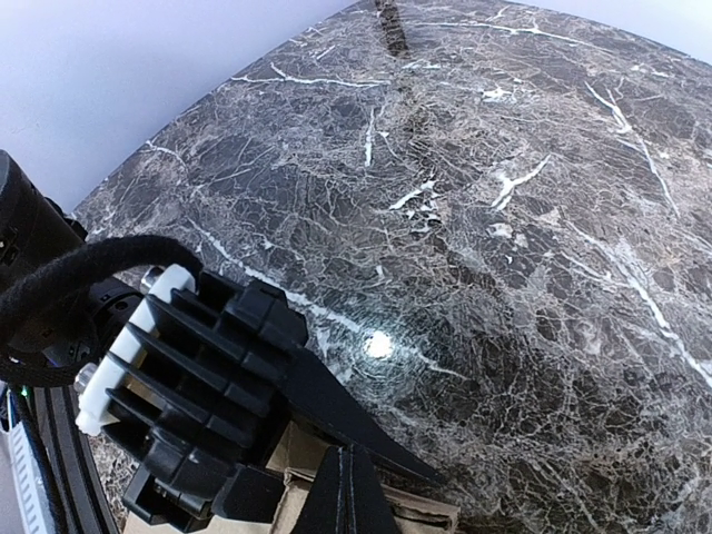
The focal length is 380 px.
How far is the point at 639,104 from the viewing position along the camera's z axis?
0.817 feet

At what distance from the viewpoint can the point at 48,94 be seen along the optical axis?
39.3 centimetres

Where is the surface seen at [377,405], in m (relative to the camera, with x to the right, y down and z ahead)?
(0.017, 0.073, 0.194)

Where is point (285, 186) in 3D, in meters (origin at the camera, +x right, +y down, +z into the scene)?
(-0.051, -0.070, 0.318)

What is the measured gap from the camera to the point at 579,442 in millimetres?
148

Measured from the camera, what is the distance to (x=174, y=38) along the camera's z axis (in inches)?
18.25

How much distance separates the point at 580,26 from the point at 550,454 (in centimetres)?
47.4

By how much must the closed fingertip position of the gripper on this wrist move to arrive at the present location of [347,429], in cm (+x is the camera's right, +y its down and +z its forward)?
(0.0, 0.1, 2.5)

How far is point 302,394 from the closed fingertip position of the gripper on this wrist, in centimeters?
3.4

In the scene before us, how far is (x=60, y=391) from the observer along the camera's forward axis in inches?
10.78

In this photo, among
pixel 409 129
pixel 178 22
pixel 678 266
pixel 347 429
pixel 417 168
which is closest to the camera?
pixel 347 429

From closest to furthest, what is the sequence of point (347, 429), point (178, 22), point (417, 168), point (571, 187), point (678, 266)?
point (347, 429) → point (678, 266) → point (571, 187) → point (417, 168) → point (178, 22)

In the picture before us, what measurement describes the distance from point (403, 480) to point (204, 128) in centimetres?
44.8

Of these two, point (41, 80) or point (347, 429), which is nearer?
point (347, 429)

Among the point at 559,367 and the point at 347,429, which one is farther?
the point at 559,367

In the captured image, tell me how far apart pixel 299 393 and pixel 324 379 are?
0.037ft

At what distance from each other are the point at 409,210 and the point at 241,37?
0.471m

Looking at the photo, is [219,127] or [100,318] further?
[219,127]

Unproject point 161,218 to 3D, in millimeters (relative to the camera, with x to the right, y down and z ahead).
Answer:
(-189, -51, 360)

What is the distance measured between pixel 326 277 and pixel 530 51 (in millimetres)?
331

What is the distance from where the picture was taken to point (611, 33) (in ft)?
1.048

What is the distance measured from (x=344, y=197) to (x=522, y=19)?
14.26 inches

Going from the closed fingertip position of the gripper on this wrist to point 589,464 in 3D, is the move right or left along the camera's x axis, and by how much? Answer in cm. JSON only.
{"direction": "right", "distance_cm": 11.6}

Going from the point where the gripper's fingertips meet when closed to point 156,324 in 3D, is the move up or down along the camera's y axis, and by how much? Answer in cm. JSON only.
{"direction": "up", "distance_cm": 4.1}

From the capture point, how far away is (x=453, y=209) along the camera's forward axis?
249mm

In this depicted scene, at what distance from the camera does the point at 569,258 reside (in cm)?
20.2

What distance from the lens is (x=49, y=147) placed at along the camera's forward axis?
1.428 ft
